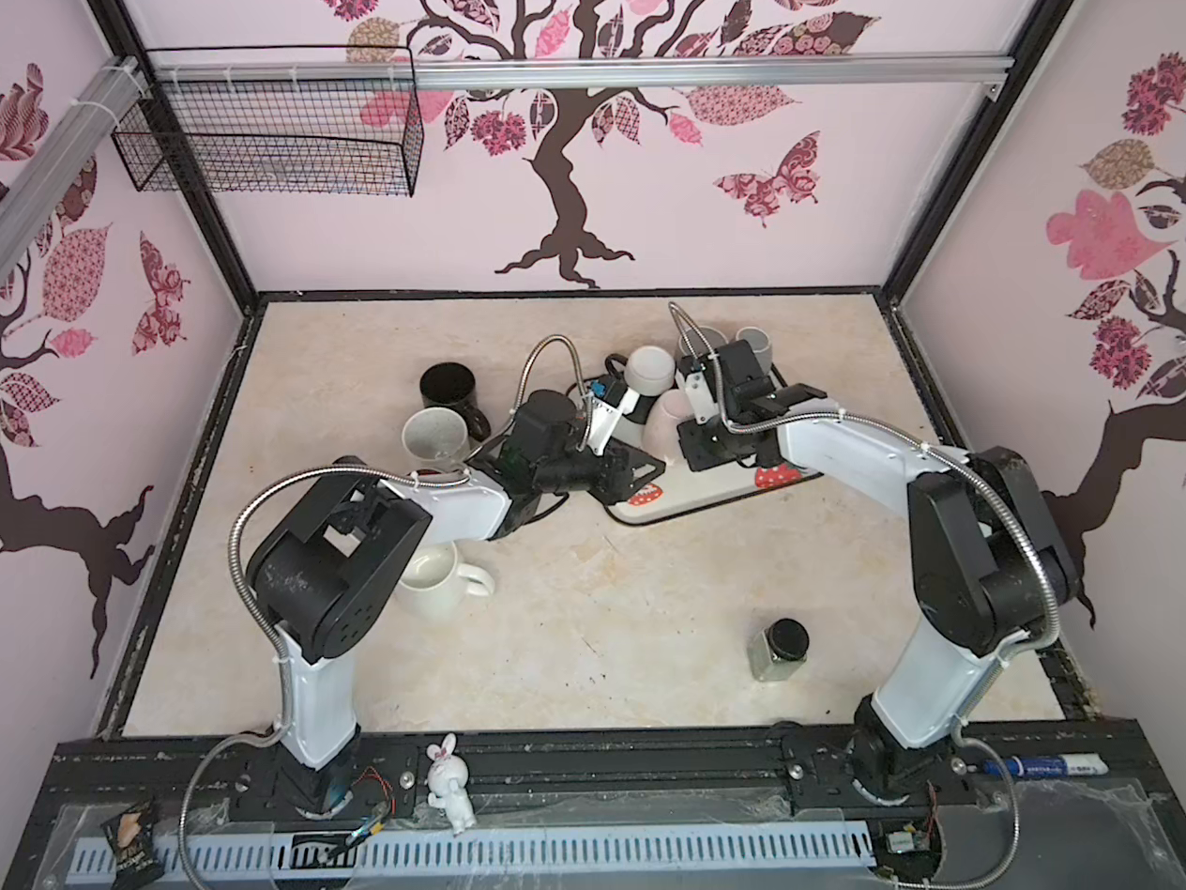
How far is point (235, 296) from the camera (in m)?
1.214
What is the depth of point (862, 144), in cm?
108.6
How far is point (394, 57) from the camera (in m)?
0.937
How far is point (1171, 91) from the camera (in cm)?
73.3
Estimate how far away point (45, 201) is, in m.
0.718
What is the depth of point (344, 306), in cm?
121.9
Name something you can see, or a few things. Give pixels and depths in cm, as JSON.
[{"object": "diagonal aluminium rail", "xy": [120, 87], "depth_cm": 84.5}, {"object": "black front base frame", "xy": [1013, 804], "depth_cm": 73.0}, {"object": "black wire basket", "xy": [238, 119], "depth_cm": 96.2}, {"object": "white rabbit figurine", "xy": [448, 770], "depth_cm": 73.6}, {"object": "white slotted cable duct", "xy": [835, 844], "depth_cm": 72.1}, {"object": "horizontal aluminium rail back", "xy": [546, 71], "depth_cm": 94.5}]
